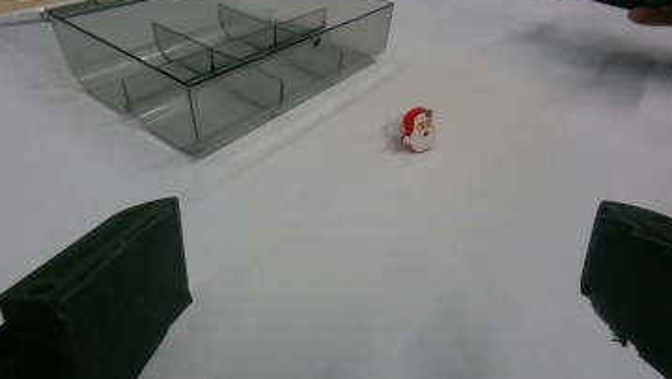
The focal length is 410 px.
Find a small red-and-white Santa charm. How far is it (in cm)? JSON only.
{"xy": [419, 139], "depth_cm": 23.4}
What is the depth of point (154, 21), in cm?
27.9
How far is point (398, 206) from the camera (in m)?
0.21
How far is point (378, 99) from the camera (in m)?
0.28
